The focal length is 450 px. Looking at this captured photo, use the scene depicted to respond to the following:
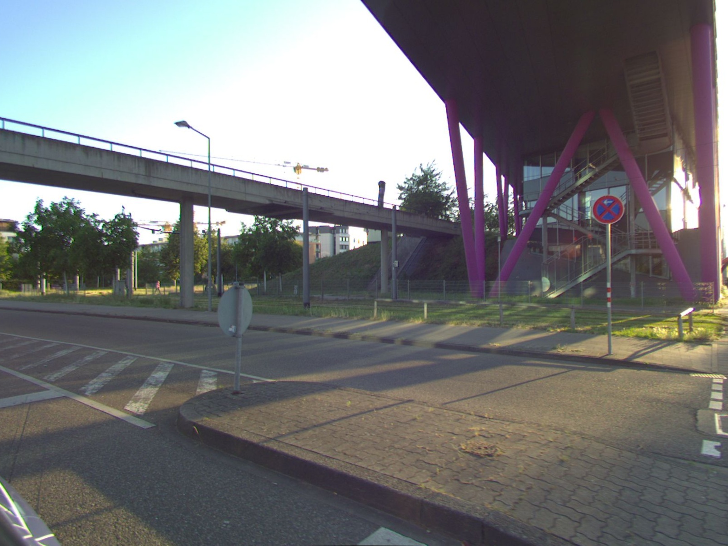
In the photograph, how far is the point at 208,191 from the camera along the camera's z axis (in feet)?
72.3

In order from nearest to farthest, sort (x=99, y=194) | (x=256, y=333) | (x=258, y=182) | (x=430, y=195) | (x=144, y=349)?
1. (x=144, y=349)
2. (x=256, y=333)
3. (x=99, y=194)
4. (x=258, y=182)
5. (x=430, y=195)

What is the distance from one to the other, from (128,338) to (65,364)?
4.55 metres

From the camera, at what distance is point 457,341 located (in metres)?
11.3

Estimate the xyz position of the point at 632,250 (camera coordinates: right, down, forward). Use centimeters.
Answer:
(1663, -135, 2798)

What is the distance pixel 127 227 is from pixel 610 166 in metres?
32.9

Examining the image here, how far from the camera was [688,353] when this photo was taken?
370 inches

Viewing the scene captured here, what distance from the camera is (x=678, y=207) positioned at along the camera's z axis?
3259 cm

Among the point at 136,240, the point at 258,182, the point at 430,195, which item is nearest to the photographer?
the point at 258,182

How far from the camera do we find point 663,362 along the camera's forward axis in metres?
8.50

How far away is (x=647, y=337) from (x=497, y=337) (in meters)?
3.65

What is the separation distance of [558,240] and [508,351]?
30.0 metres

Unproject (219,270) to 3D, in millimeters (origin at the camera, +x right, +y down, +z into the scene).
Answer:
(-13364, -213, 42166)

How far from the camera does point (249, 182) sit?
86.5 feet

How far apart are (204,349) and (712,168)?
77.8ft

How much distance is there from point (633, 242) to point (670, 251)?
3204 millimetres

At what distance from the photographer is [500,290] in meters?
32.6

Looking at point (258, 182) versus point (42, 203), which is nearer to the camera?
point (258, 182)

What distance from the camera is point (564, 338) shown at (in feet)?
36.5

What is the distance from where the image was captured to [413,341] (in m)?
11.4

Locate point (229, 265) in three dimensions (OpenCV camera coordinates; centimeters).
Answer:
(-1406, -80, 4761)

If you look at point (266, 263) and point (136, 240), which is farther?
point (266, 263)

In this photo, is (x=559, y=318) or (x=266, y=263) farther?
(x=266, y=263)
